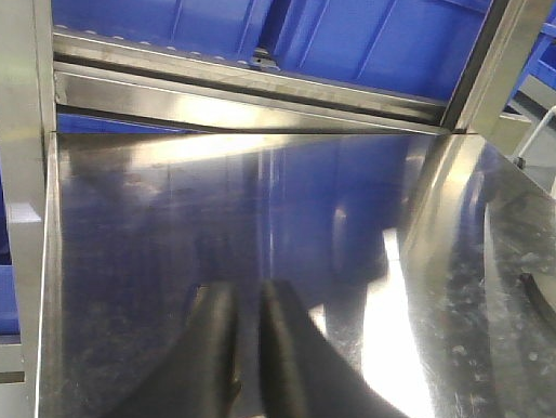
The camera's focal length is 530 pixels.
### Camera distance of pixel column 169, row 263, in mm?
About 467mm.

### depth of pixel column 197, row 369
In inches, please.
About 3.2in.

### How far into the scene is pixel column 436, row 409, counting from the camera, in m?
About 0.407m.

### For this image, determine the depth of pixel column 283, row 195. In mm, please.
About 589mm.

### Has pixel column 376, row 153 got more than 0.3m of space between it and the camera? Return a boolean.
True

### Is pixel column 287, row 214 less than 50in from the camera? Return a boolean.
True

